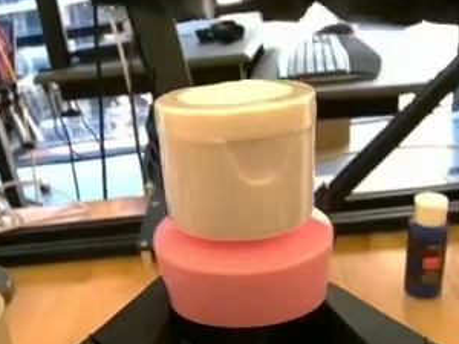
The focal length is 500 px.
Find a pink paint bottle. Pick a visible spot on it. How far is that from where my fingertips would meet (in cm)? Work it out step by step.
Where the fingertips would meet: at (240, 299), depth ≈ 11.0 cm
Pink paint bottle: at (242, 253), depth ≈ 7.9 cm
Ahead = object depth − fingertip depth = 7.9 − 11.0 = -3.1 cm
Right of the fingertips ≈ -0.2 cm
Down from the fingertips ≈ -1.3 cm
Total distance = √(ahead² + right² + down²) = √((-3.1)² + (-0.2)² + (-1.3)²) = 3.4 cm
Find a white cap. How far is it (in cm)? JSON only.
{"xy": [429, 201], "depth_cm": 43.2}
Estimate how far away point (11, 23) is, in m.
3.078
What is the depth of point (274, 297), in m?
0.079
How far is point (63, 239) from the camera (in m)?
0.652
